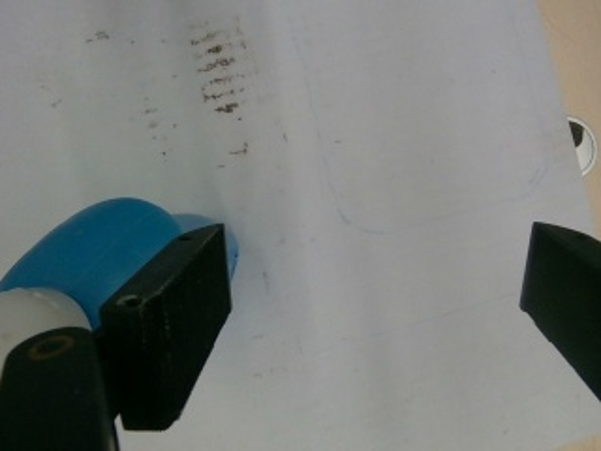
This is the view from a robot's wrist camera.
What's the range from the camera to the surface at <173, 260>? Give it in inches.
3.3 in
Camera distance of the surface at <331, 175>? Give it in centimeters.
30.6 cm
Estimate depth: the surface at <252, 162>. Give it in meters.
0.306 m
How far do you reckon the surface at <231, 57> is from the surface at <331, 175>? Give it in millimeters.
115 mm
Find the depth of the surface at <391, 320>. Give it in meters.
0.301 m
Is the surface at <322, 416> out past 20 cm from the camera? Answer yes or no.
Yes
